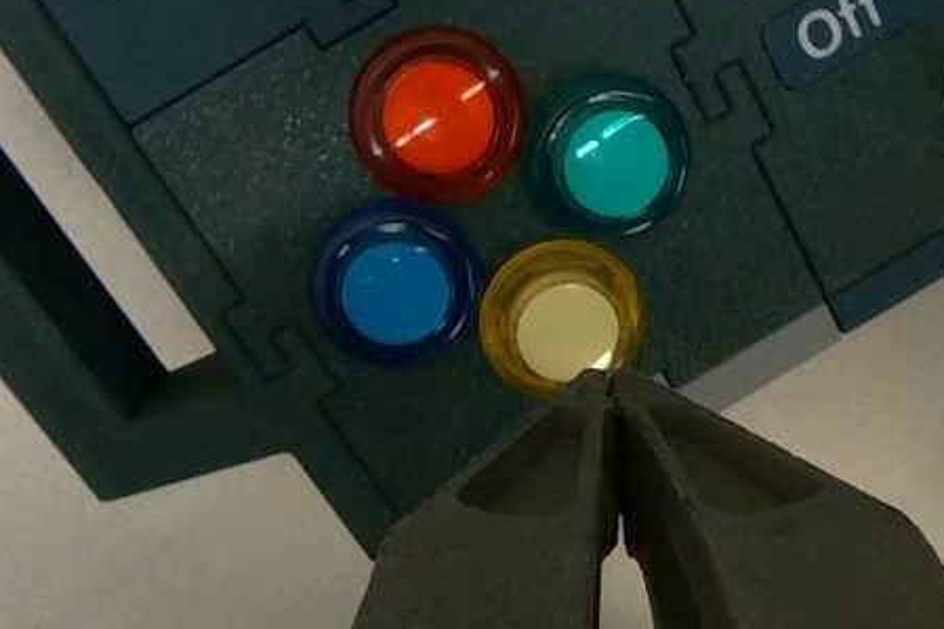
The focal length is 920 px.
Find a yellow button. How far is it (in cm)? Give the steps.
Pixel: (562, 320)
Edge pixels: (482, 344), (638, 282)
Size in pixels = sqrt((638 - 482)**2 + (344 - 282)**2) = 168 px
Actual size ~ 3.3 cm
Distance = focal length * actual size / size in pixels = 920 * 3.3 / 168 = 18.1 cm
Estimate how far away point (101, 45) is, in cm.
15.8
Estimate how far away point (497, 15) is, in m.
0.17
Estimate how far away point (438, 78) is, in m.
0.16
